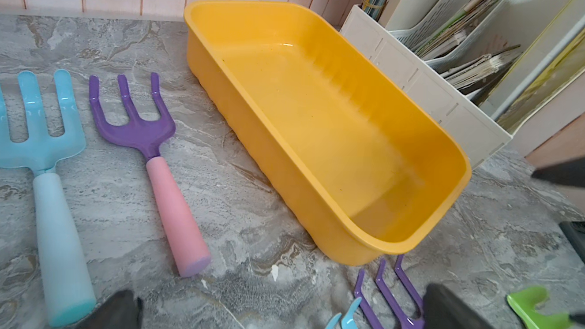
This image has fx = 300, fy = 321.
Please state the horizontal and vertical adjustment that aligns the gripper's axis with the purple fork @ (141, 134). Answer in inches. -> Left by 5.4 inches, down by 1.9 inches
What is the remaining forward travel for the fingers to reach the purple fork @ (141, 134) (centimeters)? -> 19.8 centimeters
